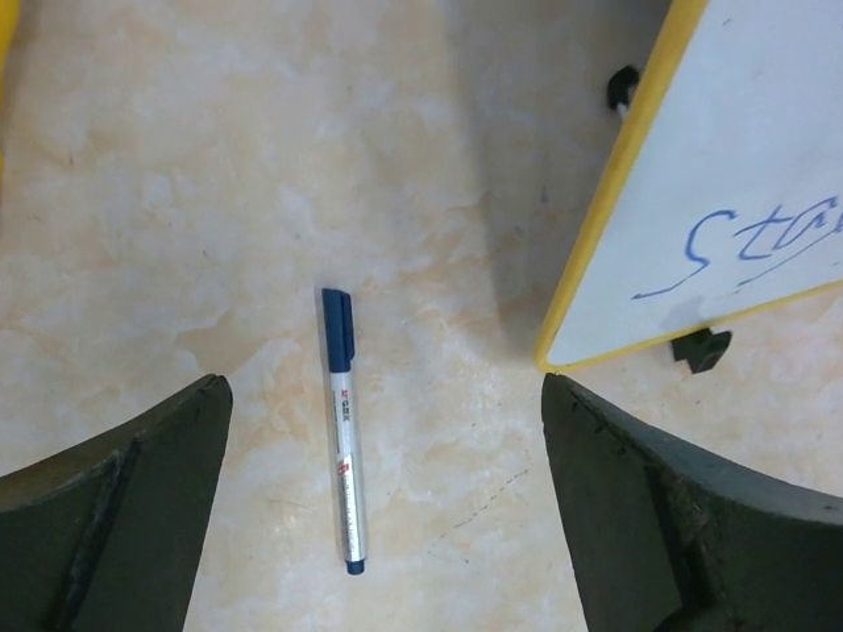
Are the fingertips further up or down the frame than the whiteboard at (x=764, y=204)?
down
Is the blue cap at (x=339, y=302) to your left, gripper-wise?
yes
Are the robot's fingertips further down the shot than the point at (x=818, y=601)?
no
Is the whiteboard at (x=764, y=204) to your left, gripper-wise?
no
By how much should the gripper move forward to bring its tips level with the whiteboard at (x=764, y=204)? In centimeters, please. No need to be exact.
9 cm
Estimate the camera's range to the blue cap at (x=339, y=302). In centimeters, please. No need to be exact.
28 cm
